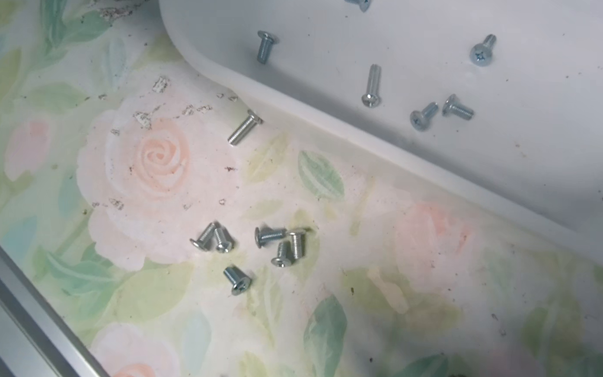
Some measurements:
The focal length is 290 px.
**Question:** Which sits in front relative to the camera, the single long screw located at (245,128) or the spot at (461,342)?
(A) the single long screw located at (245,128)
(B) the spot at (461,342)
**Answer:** (B) the spot at (461,342)

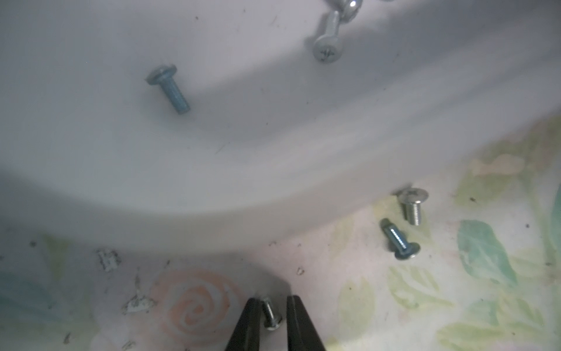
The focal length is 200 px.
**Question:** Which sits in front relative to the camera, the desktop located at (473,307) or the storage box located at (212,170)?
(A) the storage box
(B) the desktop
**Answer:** (A) the storage box

